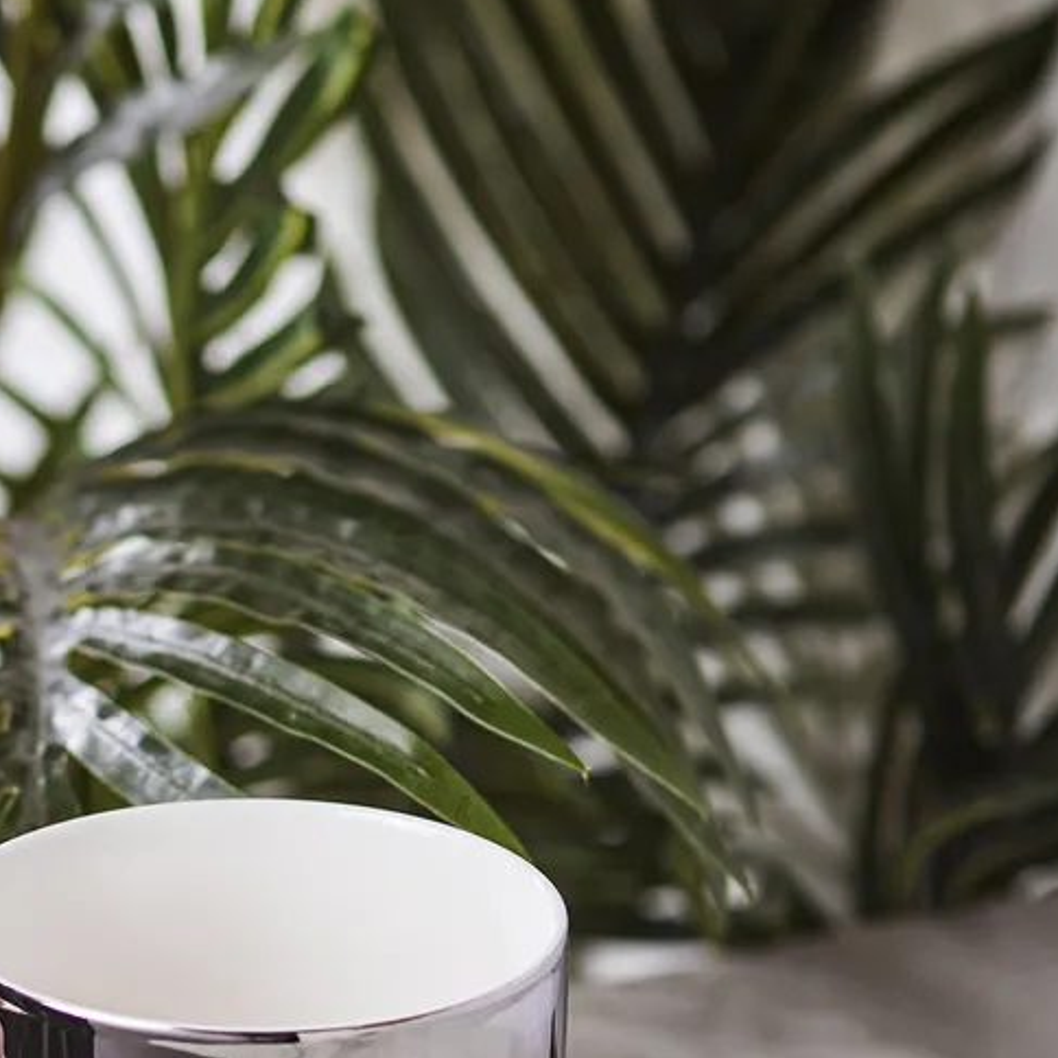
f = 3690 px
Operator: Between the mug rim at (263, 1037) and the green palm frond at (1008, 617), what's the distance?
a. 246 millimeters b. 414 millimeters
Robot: b
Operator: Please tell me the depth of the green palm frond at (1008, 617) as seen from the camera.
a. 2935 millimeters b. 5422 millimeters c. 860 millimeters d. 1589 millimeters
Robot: c
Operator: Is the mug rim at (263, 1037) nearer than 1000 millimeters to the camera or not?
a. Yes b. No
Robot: a
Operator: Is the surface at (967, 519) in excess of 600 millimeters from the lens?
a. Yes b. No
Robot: a
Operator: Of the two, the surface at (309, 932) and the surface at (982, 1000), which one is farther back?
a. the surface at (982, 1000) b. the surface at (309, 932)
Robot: a
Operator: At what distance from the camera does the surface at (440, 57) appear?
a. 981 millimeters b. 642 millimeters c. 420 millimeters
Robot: a
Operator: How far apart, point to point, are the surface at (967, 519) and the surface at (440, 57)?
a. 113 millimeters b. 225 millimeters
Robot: b
